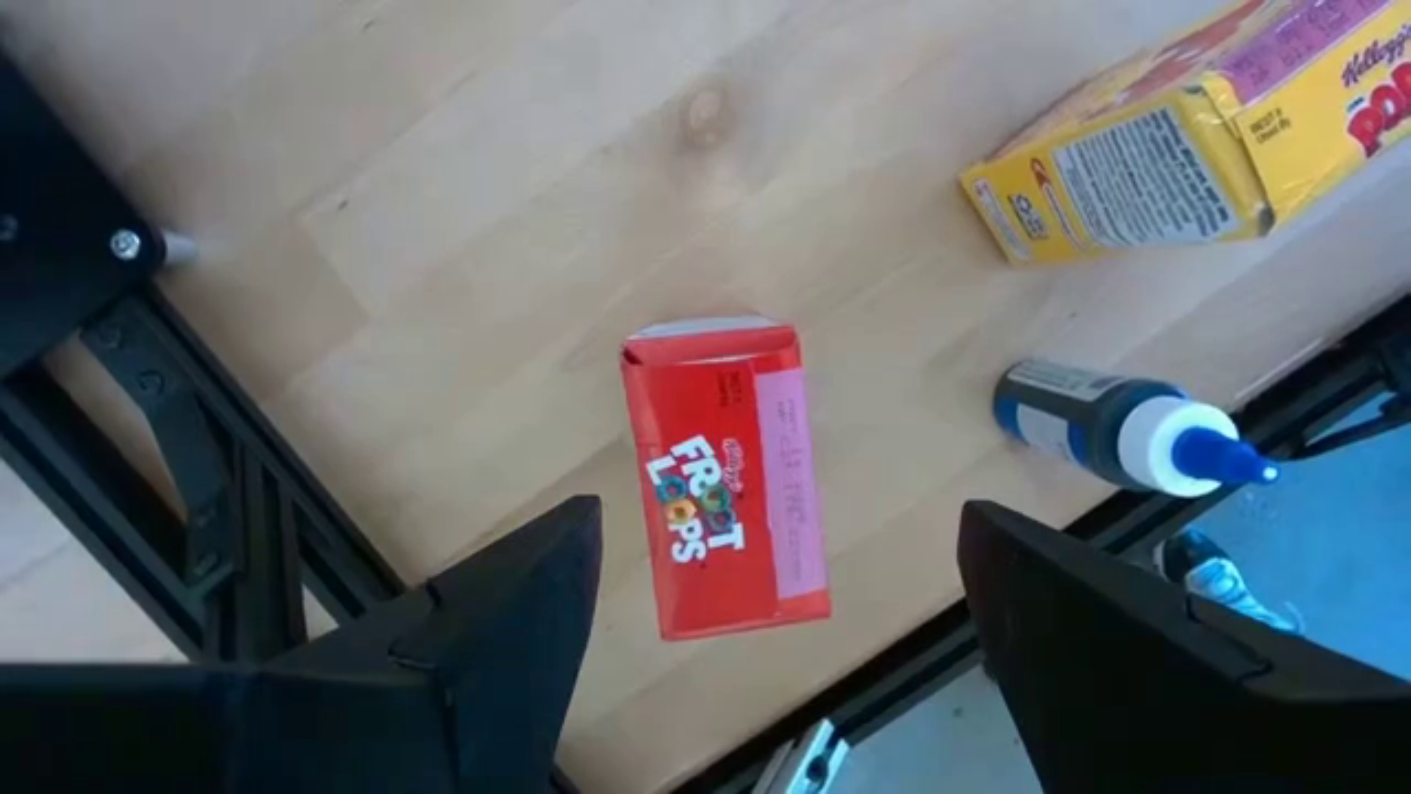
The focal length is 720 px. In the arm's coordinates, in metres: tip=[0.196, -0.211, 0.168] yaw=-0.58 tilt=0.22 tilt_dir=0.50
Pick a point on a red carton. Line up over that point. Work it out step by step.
Red carton: pixel (713, 371)
Going straight down, the gripper lands at: (732, 452)
Gap right in the image: about -0.003 m
Gap up in the image: about 0.018 m
Image right, in the arm's axes = (cos(yaw), sin(yaw)) = (cos(-0.58), sin(-0.58)) = (0.836, -0.548)
Image up, in the arm's axes = (-sin(yaw), cos(yaw)) = (0.548, 0.836)
Move = gap right * image right + gap up * image up = -0.003 * (0.836, -0.548) + 0.018 * (0.548, 0.836) = (0.007, 0.017) m
Goal = tip + move = (0.196, -0.211) + (0.007, 0.017) = (0.203, -0.194) m
Length of the move = sqrt(0.007^2 + 0.017^2) = 0.018 m
Already lined up (within 0.02 m)? 0.018 < 0.02, so yes
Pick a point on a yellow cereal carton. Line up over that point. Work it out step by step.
Yellow cereal carton: pixel (1222, 129)
Going straight down, the gripper lands at: (732, 452)
Gap right in the image: about 0.110 m
Gap up in the image: about 0.071 m
Image right, in the arm's axes = (cos(yaw), sin(yaw)) = (cos(-0.58), sin(-0.58)) = (0.836, -0.548)
Image up, in the arm's axes = (-sin(yaw), cos(yaw)) = (0.548, 0.836)
Move = gap right * image right + gap up * image up = 0.110 * (0.836, -0.548) + 0.071 * (0.548, 0.836) = (0.131, -0.001) m
Goal = tip + move = (0.196, -0.211) + (0.131, -0.001) = (0.327, -0.212) m
Length of the move = sqrt(0.131^2 + (-0.001)^2) = 0.131 m
Already lined up (within 0.02 m)? 0.131 >= 0.02, so no
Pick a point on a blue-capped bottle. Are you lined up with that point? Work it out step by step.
Blue-capped bottle: pixel (1125, 426)
Going straight down, the gripper lands at: (732, 452)
Gap right in the image: about 0.121 m
Gap up in the image: about -0.003 m
Image right, in the arm's axes = (cos(yaw), sin(yaw)) = (cos(-0.58), sin(-0.58)) = (0.836, -0.548)
Image up, in the arm's axes = (-sin(yaw), cos(yaw)) = (0.548, 0.836)
Move = gap right * image right + gap up * image up = 0.121 * (0.836, -0.548) + (-0.003) * (0.548, 0.836) = (0.100, -0.069) m
Goal = tip + move = (0.196, -0.211) + (0.100, -0.069) = (0.296, -0.280) m
Length of the move = sqrt(0.100^2 + (-0.069)^2) = 0.121 m
Lined up (within 0.02 m)? 0.121 >= 0.02, so no
